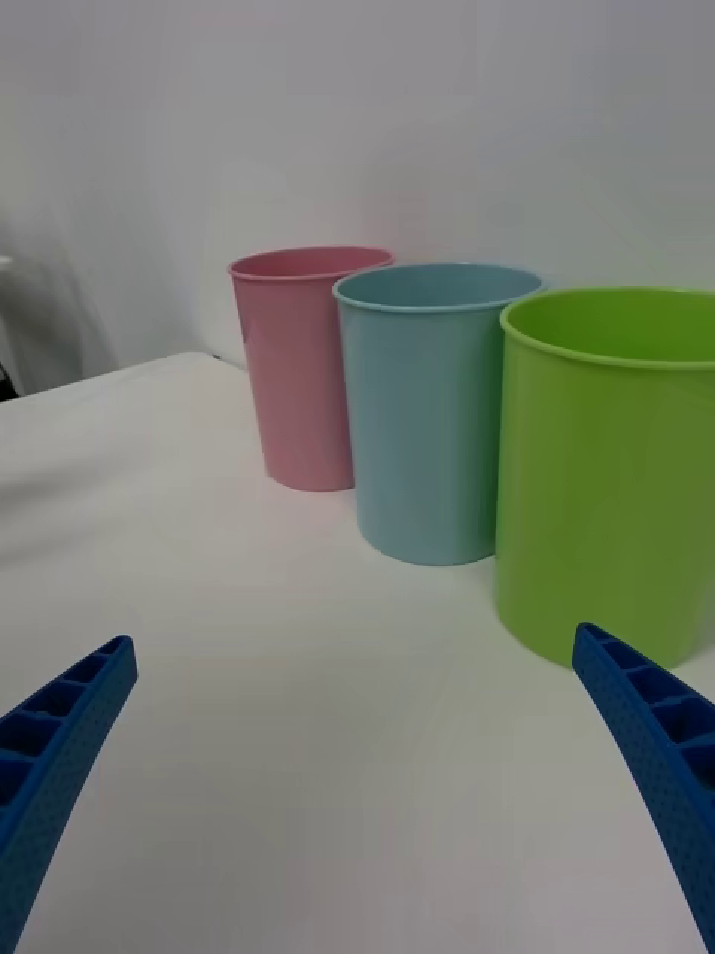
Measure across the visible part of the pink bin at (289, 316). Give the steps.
Physical size ~ 26.7 cm
Edge pixels: (311, 248), (311, 489)
Size in pixels = 489 - 248 = 241 px
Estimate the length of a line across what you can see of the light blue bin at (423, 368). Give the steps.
Physical size ~ 26.6 cm
Edge pixels: (437, 264), (437, 564)
Size in pixels = 564 - 264 = 300 px
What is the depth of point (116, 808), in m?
0.33
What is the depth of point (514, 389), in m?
0.35
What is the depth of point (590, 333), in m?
0.42
